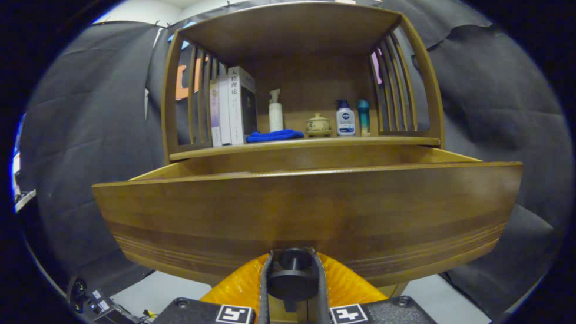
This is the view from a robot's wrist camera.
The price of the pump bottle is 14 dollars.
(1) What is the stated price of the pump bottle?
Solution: The stated price of the pump bottle is 14 dollars.
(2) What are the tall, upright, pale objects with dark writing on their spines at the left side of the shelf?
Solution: They appear to be books standing upright.
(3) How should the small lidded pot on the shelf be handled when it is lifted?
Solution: It should be gripped gently around its body and kept upright so that the lid does not fall off.
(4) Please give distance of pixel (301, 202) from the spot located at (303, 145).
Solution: 0.188 m
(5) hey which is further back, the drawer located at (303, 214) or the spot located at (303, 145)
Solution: the spot located at (303, 145)
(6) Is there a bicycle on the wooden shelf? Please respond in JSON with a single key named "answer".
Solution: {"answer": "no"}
